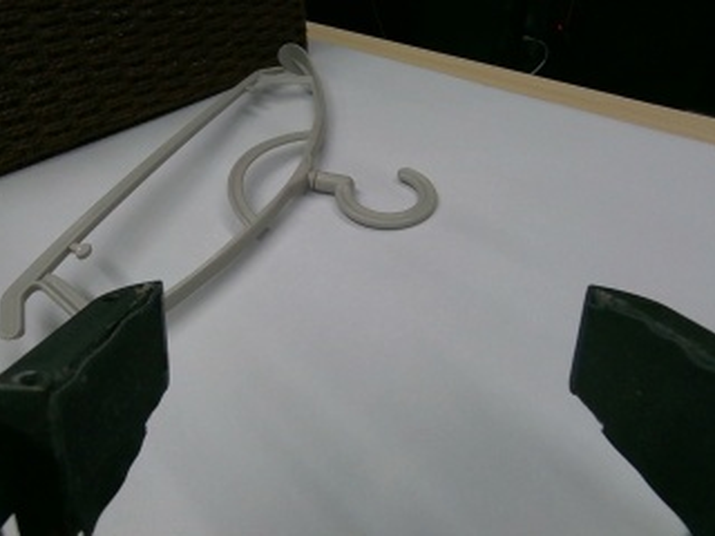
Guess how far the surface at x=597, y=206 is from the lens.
29.9 cm

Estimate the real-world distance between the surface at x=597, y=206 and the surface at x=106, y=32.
36.9 cm

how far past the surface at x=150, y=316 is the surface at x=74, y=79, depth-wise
27.3 cm

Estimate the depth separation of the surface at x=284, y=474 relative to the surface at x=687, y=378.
10.8 cm

